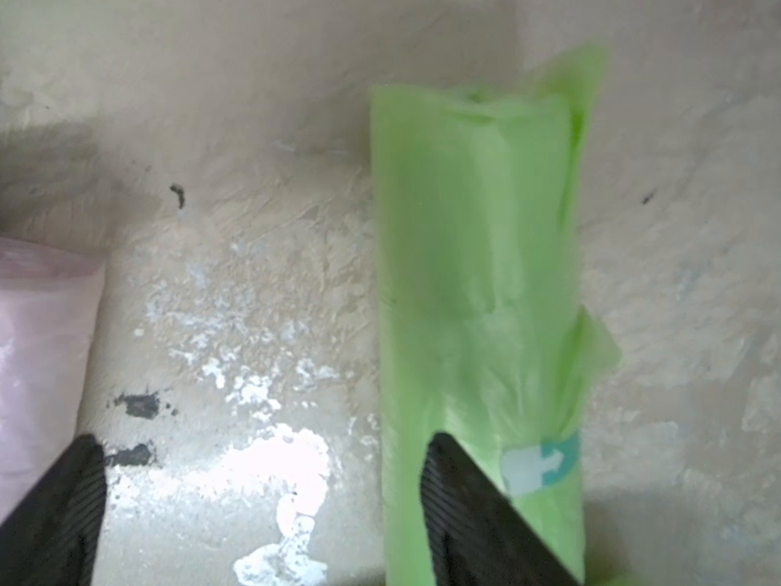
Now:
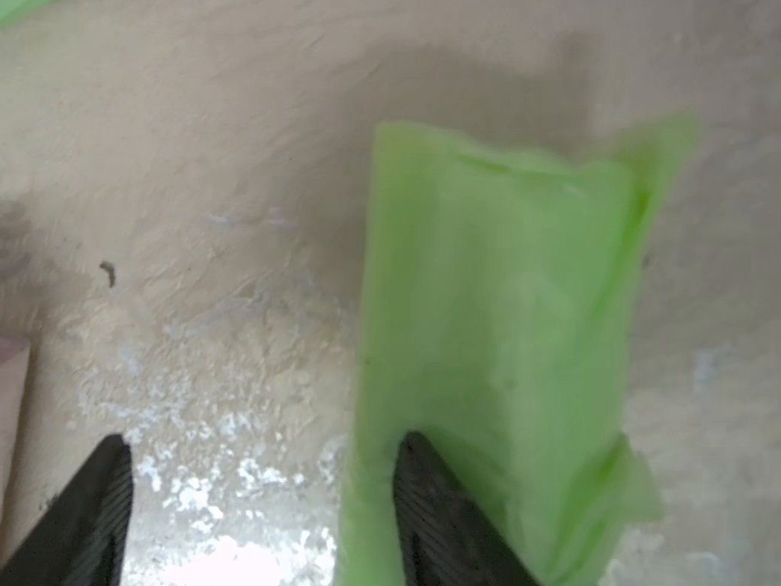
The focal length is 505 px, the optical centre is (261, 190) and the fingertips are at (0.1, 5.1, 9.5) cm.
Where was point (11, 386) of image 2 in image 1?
[96, 295]
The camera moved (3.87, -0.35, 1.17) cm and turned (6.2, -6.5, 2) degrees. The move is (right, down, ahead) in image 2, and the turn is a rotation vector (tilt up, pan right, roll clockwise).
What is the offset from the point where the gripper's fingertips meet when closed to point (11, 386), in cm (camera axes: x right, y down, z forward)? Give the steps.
In image 1: (96, 295)
Lens distortion: small
With the camera's turn undone = (96, 295) rotated by (-6.2, 6.5, -2) degrees = (158, 354)
Disparity in x = 158 - 11 = 147 px
Pixels from centre = 158 - 261 = -103 px
Depth = (focal length · move right - pixels from centre · move ahead) / disparity = (505 · 3.87 - (-103) · 1.17) / 147 = (1954.35 - (-120.51)) / 147 = 2074.86 / 147 = 14.1 cm
Right of the camera ≈ -7.0 cm
Down from the camera ≈ 5.1 cm
Offset = (right, down, depth) - fingertips = (-7.0, 5.1, 14.1) - (0.1, 5.1, 9.5) = (-7.1, 0.0, 4.6) cm
Between the fingers? no
